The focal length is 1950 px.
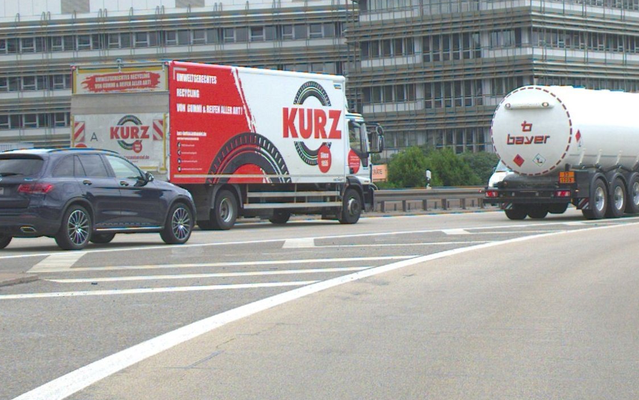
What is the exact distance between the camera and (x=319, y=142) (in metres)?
44.8

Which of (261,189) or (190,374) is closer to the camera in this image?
(190,374)

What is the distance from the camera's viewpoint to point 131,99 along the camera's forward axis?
39.8 meters

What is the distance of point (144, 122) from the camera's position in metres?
39.6

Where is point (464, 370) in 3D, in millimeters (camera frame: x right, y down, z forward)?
(1036, 1209, 13958)

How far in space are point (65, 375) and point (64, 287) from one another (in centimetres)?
872

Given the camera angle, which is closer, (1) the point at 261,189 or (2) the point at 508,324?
(2) the point at 508,324

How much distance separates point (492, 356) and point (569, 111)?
108 feet

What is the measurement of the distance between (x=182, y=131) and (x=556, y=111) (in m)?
11.4

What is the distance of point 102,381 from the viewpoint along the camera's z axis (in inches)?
516

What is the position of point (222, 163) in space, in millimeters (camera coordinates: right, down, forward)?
(-2067, -769, 41464)

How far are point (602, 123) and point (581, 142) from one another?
141 cm

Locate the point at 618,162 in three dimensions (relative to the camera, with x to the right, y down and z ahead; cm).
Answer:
(775, -96, 5039)

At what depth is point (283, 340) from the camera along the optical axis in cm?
1593

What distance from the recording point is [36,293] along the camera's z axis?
21064 mm

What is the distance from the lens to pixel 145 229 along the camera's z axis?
32.4 meters

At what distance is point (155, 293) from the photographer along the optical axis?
21.1m

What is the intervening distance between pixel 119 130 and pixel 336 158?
23.9 ft

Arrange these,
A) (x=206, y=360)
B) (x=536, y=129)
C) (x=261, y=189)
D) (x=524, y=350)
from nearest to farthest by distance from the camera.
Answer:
1. (x=206, y=360)
2. (x=524, y=350)
3. (x=261, y=189)
4. (x=536, y=129)

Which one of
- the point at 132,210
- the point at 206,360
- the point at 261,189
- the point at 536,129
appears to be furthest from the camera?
the point at 536,129

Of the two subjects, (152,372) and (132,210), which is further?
(132,210)

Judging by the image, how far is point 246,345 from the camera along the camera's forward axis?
51.0 ft

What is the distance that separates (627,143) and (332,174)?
30.4ft
